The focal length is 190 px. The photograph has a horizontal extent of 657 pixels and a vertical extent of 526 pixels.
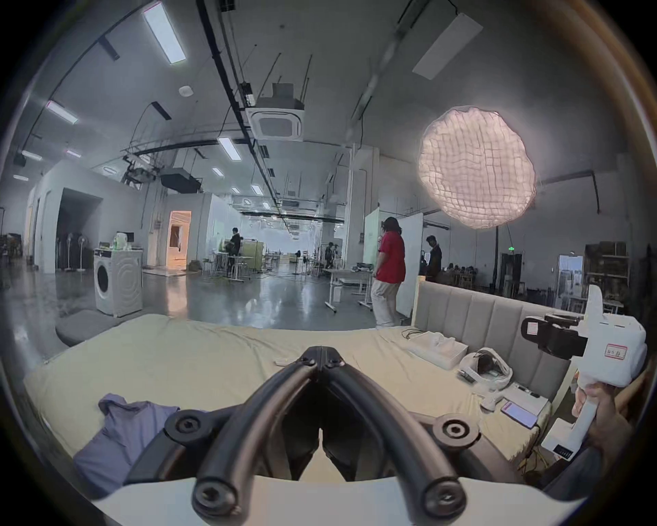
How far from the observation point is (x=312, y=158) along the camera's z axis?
23.161 ft

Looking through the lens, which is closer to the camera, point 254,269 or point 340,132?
point 340,132

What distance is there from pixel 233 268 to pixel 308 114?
532.0 centimetres

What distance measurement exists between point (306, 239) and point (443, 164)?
681.8cm

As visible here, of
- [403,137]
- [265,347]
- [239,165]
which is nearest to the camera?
[265,347]

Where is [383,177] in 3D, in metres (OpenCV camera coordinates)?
(2.067, -3.251, 6.719)

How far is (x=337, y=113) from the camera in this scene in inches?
178.83

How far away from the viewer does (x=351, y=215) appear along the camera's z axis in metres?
6.328

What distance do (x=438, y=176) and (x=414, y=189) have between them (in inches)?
275.60

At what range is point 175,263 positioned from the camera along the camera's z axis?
19.516 ft

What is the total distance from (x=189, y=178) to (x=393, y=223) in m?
6.797

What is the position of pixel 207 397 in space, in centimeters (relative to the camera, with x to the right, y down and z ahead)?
(-38.7, 42.5, 44.3)

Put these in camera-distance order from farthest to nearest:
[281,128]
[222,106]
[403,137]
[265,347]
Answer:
1. [403,137]
2. [222,106]
3. [281,128]
4. [265,347]

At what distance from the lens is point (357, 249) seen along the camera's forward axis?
6.298 meters

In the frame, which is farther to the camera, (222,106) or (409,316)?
(222,106)

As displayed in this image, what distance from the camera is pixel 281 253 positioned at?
7418mm

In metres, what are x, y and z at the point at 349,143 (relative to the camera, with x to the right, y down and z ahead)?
(0.722, -4.160, 5.912)

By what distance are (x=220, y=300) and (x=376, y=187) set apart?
596.4 centimetres

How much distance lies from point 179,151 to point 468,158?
8.467 meters

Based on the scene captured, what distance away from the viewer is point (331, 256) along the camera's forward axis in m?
7.283

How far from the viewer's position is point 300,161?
724.2 centimetres

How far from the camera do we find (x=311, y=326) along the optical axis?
261.9cm

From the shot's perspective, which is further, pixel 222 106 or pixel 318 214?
pixel 318 214
